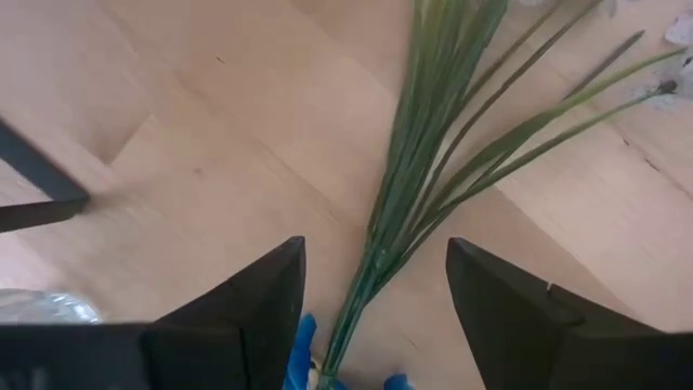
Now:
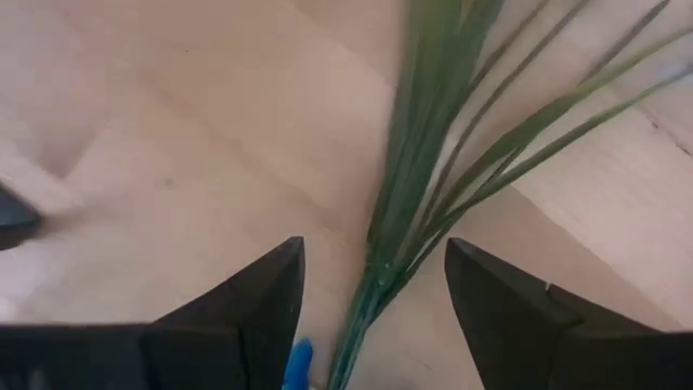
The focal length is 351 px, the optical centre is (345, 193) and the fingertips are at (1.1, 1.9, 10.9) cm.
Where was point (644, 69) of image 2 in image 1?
[615, 92]
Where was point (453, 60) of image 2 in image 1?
[449, 75]
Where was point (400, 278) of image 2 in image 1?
[395, 263]
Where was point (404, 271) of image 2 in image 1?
[399, 256]
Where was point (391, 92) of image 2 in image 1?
[393, 101]
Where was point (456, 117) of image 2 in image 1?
[451, 124]
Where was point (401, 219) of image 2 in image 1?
[398, 212]
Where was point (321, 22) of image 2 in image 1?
[334, 34]
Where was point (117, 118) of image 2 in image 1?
[156, 112]
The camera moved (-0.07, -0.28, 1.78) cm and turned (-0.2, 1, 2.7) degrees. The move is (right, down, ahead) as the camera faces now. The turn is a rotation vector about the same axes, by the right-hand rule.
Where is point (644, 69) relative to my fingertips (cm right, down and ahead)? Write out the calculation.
In image 1: (615, 92)
Lens distortion: small
Without the rotation = (615, 92) rotated by (0.2, -1, -2.7) degrees = (601, 80)
Parallax in x = 601 − 644 = -43 px
Pixels from centre = 601 − 345 = 256 px
Depth = (focal length × move right − pixels from centre × move ahead) ÷ parallax = (351 × (-0.07) − 256 × 1.78) ÷ (-43) = (-24.57 − 455.68) ÷ (-43) = -480.25 ÷ (-43) = 11.2 cm
Right of the camera ≈ 9.7 cm
Down from the camera ≈ -4.0 cm
Offset = (right, down, depth) − fingertips = (9.7, -4.0, 11.2) − (1.1, 1.9, 10.9) = (8.6, -5.9, 0.3) cm
Between the fingers? no
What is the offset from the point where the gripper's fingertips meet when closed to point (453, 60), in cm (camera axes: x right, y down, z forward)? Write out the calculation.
In image 1: (449, 75)
Lens distortion: small
Without the rotation = (449, 75) rotated by (0.2, -1, -2.7) degrees = (437, 70)
Parallax in x = 437 − 453 = -16 px
Pixels from centre = 437 − 345 = 92 px
Depth = (focal length × move right − pixels from centre × move ahead) ÷ parallax = (351 × (-0.07) − 92 × 1.78) ÷ (-16) = (-24.57 − 163.76) ÷ (-16) = -188.33 ÷ (-16) = 11.8 cm
Right of the camera = (x − centre x) × depth ÷ focal length = (453 − 345) × 11.8 ÷ 351 = 3.6 cm
Down from the camera = (y − centre y) × depth ÷ focal length = (60 − 193) × 11.8 ÷ 351 = -4.5 cm
Offset = (right, down, depth) − fingertips = (3.6, -4.5, 11.8) − (1.1, 1.9, 10.9) = (2.5, -6.4, 0.9) cm
Between the fingers? no
